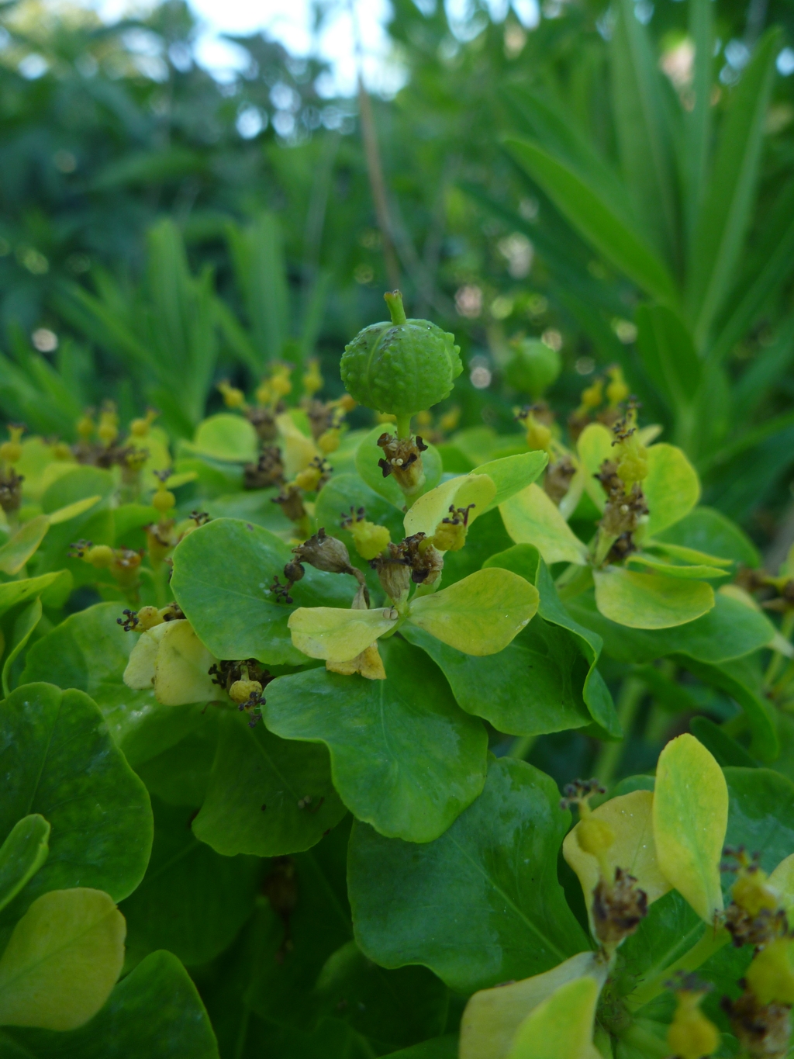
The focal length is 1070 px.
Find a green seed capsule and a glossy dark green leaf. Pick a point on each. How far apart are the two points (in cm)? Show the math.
Green seed capsule: pixel (400, 363), depth ≈ 5.3 cm
Glossy dark green leaf: pixel (471, 887), depth ≈ 5.2 cm
Offset across the image ≈ 2.6 cm
Depth offset = 5.3 − 5.2 = 0.1 cm
Total distance = √(offset across the image² + depth offset²) = √(2.6² + 0.1²) = 2.6 cm
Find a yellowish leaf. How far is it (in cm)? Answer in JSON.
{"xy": [692, 821], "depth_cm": 4.9}
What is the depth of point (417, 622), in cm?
5.4
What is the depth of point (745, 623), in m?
0.06
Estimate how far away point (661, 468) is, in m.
0.07
